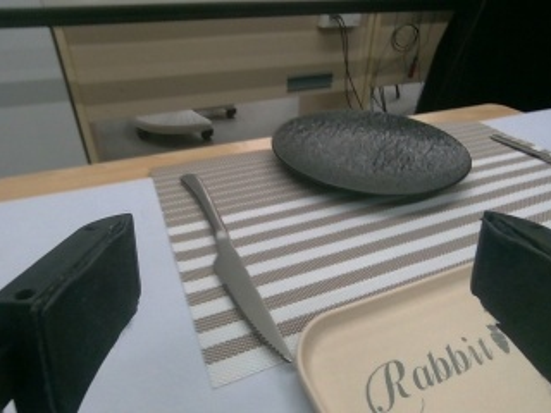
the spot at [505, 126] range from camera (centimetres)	52.5
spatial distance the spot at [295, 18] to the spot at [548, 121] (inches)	40.9
